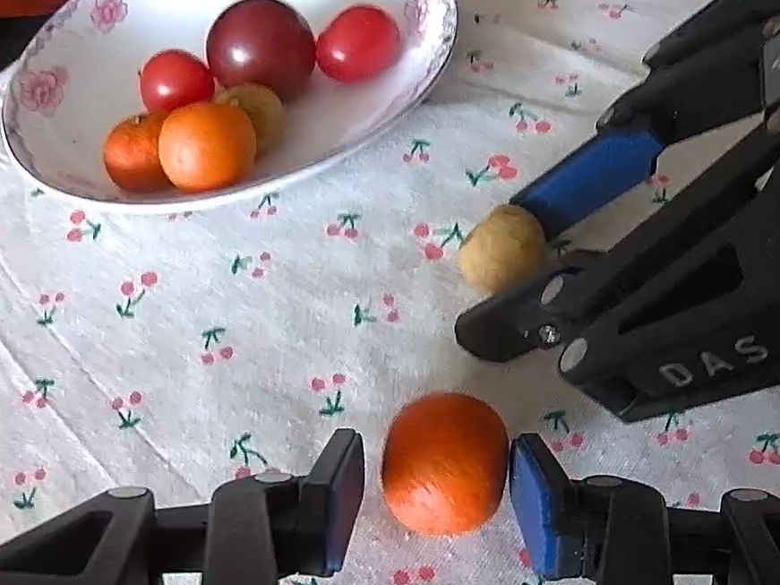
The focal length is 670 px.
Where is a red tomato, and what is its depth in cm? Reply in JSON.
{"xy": [357, 44], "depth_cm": 22.3}
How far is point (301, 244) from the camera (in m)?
0.210
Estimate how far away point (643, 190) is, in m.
0.220
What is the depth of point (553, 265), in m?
0.149
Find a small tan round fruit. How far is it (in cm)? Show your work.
Position in the image: (507, 246)
Edges: (471, 284), (535, 219)
Apparent size = √((535 - 471)² + (284 - 219)²) = 91 px
Real size ≈ 2.6 cm
Depth = focal length × real size / apparent size = 670 × 2.6 / 91 = 19.1 cm
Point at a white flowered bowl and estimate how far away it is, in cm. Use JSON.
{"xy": [73, 81], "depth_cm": 23.9}
